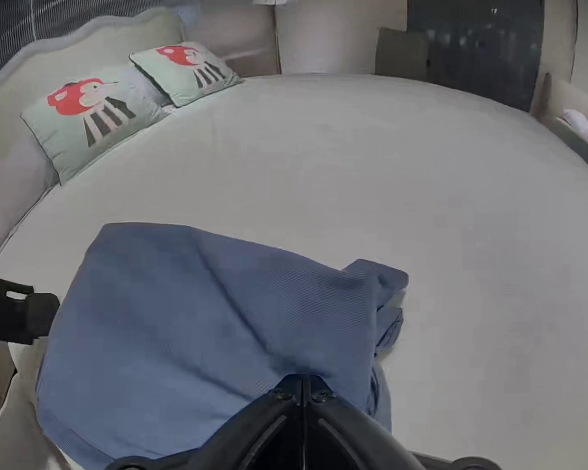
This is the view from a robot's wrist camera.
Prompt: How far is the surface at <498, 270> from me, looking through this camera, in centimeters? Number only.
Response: 15.0

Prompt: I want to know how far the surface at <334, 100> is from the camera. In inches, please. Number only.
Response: 21.8

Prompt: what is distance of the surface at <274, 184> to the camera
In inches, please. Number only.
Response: 10.4

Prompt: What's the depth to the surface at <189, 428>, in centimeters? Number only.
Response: 9.7

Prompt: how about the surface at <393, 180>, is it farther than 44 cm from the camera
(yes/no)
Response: No.

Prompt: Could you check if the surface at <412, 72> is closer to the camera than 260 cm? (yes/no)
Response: Yes.

